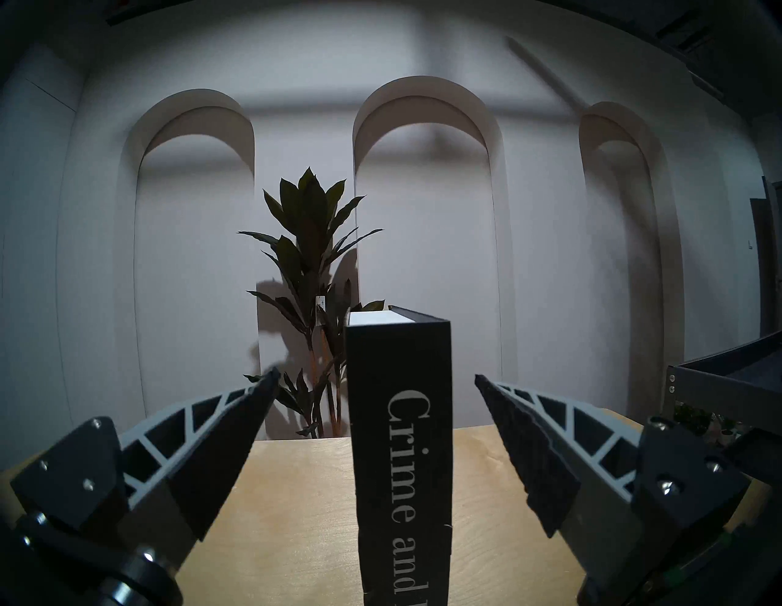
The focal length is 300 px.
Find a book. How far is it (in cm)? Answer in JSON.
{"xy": [400, 398], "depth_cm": 10.9}
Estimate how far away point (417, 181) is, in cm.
164.8
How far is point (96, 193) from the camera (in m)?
1.305
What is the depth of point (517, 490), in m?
0.375
